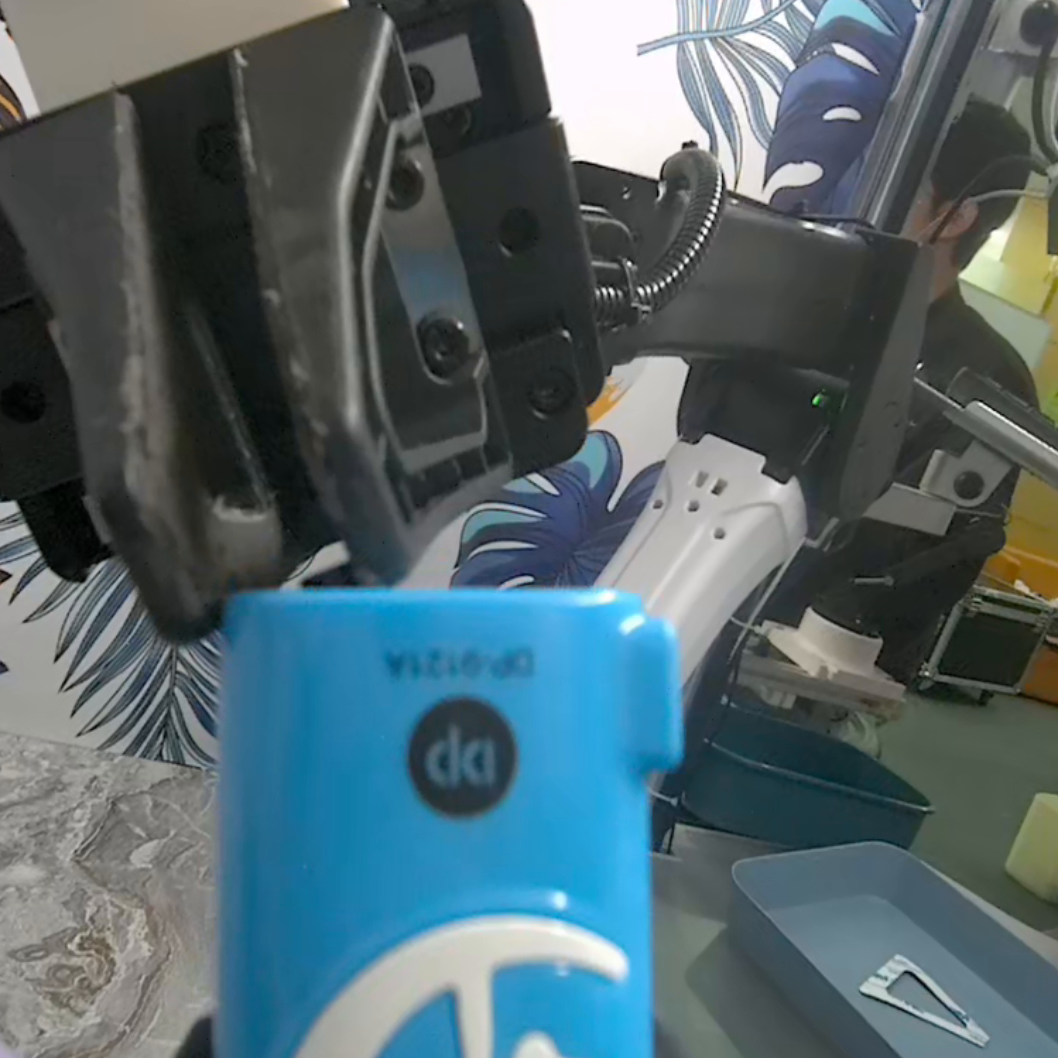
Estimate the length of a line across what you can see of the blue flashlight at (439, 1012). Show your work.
True span ≈ 3.0 cm
Edge pixels: (218, 1007), (653, 1017)
Span in pixels = √((653 - 218)² + (1017 - 1007)²) = 435 px
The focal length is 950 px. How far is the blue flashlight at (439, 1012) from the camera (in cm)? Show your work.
Distance from the camera = focal length × true span / span in pixels = 950 × 3.0 / 435 = 6.6 cm
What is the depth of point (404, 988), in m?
0.062
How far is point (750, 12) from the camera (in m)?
0.617
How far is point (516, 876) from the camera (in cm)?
6.3
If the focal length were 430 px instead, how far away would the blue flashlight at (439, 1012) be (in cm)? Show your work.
Distance from the camera = focal length × true span / span in pixels = 430 × 3.0 / 435 = 3.0 cm
